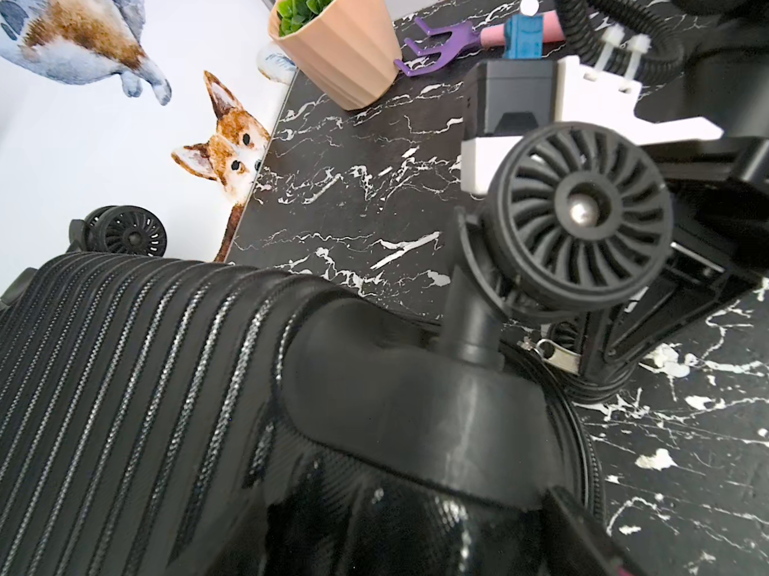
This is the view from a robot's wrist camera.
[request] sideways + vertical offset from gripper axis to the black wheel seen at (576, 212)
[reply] 4.4 cm to the right / 6.2 cm up
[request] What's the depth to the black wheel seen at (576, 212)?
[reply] 9.9 cm
